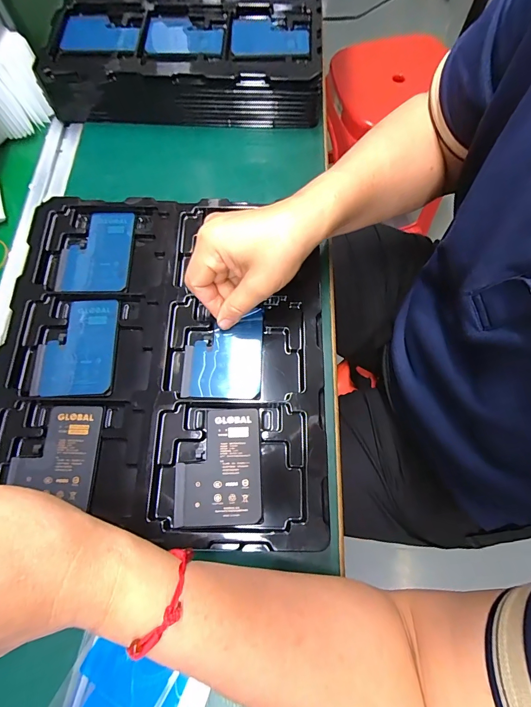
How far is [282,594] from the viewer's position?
0.210 metres

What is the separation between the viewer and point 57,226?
360 millimetres

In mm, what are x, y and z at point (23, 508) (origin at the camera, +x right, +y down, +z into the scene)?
(-115, 74, 165)

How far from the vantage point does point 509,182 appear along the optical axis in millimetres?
220

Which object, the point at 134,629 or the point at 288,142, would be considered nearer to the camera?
the point at 134,629

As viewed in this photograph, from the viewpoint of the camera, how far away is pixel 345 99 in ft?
2.856

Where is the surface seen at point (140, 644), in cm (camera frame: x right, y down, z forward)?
(-6.1, 14.3, 16.7)

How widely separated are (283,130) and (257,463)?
395mm

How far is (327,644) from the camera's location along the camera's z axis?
0.192 metres

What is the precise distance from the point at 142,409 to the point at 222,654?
17.5 cm

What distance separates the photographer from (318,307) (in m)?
0.321

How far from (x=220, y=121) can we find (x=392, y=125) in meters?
0.212

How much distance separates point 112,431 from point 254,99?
1.289 feet

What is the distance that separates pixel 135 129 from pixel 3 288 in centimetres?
25.0

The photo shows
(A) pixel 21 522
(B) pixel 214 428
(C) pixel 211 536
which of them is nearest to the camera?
(A) pixel 21 522

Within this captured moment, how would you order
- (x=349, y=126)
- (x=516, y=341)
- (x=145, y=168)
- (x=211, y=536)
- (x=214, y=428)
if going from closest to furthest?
(x=516, y=341), (x=211, y=536), (x=214, y=428), (x=145, y=168), (x=349, y=126)

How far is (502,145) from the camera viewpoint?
0.235 metres

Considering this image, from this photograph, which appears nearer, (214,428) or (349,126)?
(214,428)

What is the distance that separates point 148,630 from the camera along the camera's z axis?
0.549 ft

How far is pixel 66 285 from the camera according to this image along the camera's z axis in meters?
0.337

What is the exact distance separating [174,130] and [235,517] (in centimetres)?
44.6

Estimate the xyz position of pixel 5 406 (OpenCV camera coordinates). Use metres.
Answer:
(-0.212, 0.044, 0.288)

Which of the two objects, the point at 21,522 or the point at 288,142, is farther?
the point at 288,142
